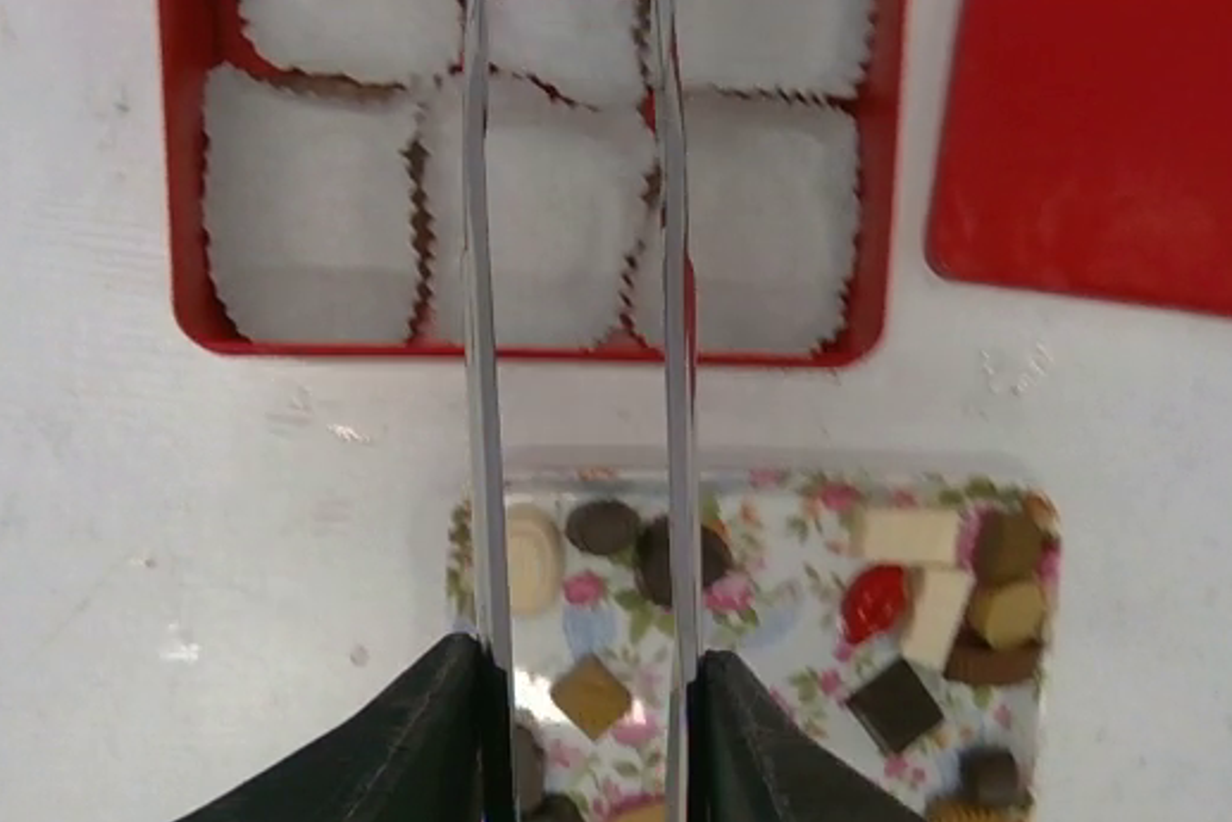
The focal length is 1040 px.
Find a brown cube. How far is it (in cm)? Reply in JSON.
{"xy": [589, 694], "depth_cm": 36.3}
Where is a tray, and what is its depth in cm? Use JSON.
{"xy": [780, 508], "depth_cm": 36.2}
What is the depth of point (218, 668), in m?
0.358
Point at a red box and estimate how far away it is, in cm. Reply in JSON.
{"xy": [203, 39], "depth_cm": 29.3}
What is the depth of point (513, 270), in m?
0.319
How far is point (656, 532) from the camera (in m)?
0.354
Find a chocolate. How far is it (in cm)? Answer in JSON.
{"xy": [604, 525], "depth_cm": 34.5}
